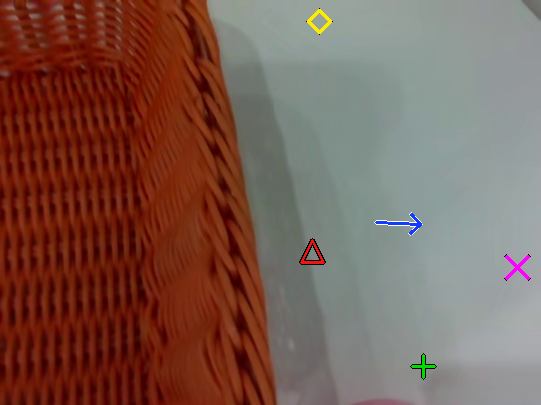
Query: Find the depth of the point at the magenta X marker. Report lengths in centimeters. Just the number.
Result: 24.3
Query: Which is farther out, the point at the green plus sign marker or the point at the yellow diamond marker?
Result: point at the yellow diamond marker
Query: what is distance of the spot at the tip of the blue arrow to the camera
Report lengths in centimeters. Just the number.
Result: 24.8
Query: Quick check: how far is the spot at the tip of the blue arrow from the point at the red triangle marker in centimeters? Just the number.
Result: 5.5
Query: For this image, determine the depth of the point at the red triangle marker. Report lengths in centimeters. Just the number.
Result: 23.8
